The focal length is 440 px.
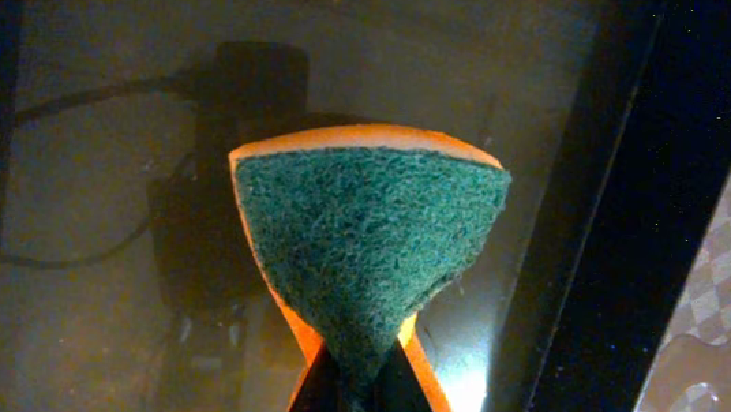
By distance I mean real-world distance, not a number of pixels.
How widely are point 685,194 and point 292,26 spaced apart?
118 millimetres

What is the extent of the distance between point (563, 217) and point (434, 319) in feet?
0.184

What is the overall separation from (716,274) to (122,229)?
220 mm

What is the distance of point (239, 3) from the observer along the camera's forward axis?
0.114 m

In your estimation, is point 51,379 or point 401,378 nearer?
point 401,378

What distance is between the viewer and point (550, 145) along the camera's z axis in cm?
14.5

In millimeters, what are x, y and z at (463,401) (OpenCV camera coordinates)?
(35, 71, 161)

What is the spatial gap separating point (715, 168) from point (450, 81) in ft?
0.245

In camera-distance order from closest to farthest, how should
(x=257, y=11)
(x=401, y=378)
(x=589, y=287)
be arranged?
(x=401, y=378) < (x=257, y=11) < (x=589, y=287)

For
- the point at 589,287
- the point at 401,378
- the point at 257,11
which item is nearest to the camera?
the point at 401,378

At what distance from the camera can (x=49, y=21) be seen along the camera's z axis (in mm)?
106

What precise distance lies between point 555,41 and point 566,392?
115 mm

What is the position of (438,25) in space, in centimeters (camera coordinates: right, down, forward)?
(2.1, -5.3, 12.9)

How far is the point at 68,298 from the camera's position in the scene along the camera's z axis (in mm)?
123

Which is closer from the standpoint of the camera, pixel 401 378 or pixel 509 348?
pixel 401 378

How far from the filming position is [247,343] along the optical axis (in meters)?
0.138

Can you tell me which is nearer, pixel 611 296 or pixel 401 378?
pixel 401 378

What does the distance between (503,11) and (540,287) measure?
3.64 inches

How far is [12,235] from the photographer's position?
115 mm

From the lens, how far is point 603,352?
0.454ft

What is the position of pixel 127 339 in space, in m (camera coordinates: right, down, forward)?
(-0.070, 0.039, 0.129)

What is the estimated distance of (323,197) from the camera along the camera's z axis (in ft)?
0.258

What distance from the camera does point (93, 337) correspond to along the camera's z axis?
0.416 feet
